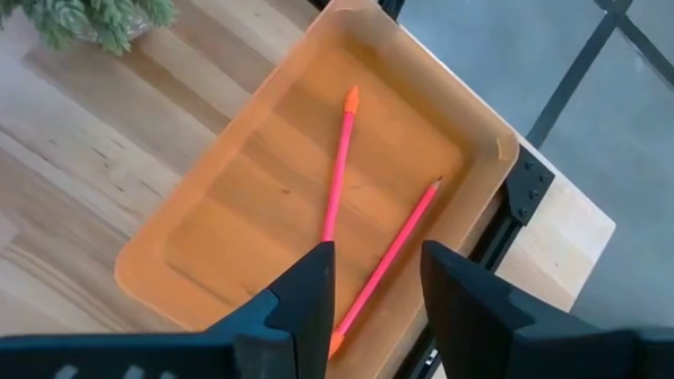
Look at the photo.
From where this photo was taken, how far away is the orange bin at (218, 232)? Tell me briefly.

I'd say 30.0 centimeters.

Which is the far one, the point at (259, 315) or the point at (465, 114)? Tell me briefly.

The point at (465, 114), I'd say.

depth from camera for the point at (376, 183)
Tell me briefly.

33.1 centimeters, roughly.

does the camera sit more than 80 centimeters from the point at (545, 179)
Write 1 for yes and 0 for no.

0

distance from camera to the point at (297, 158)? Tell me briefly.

Maybe 31.6 centimeters.

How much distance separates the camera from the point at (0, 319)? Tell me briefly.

26.4 centimeters from the camera.

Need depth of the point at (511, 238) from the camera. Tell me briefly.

Depth: 34.3 centimeters.

